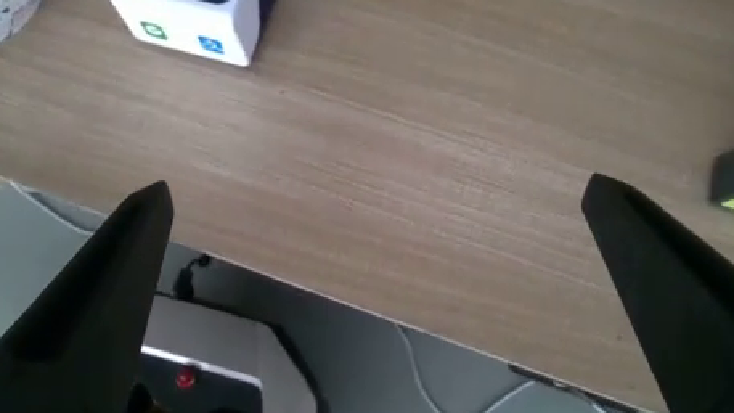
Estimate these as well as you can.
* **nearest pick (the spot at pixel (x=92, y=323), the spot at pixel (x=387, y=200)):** The spot at pixel (x=92, y=323).
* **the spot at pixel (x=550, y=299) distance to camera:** 35 centimeters.
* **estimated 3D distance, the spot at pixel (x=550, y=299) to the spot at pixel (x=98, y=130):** 35 centimeters.
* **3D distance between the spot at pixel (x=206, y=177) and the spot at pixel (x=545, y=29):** 27 centimeters.
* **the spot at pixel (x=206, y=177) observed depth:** 38 centimeters.
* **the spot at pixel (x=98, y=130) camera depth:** 39 centimeters.
